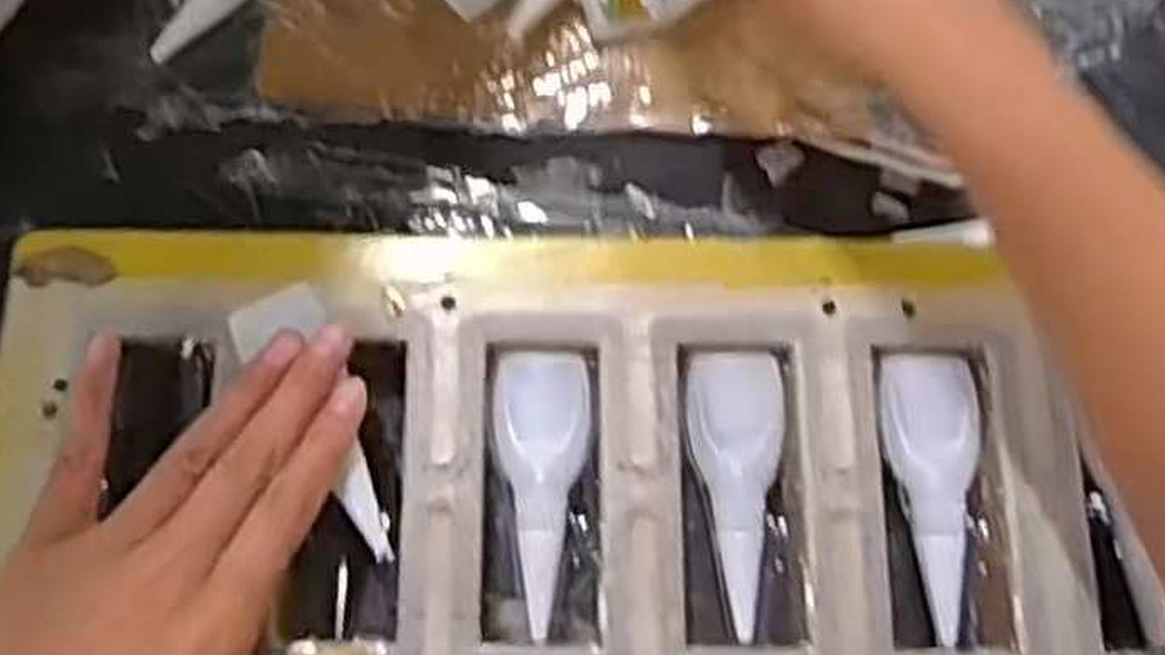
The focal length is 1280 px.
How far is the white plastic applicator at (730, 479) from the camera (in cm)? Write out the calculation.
Edges: (737, 350), (737, 642)
Real span: about 9.2 cm
Span in the image = 642 - 350 = 292 px
Depth = focal length * real span / span in the image = 1280 * 9.2 / 292 = 40.3 cm
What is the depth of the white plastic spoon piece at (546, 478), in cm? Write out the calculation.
Edges: (541, 350), (541, 644)
Real span: about 9.3 cm
Span in the image = 644 - 350 = 294 px
Depth = focal length * real span / span in the image = 1280 * 9.3 / 294 = 40.5 cm
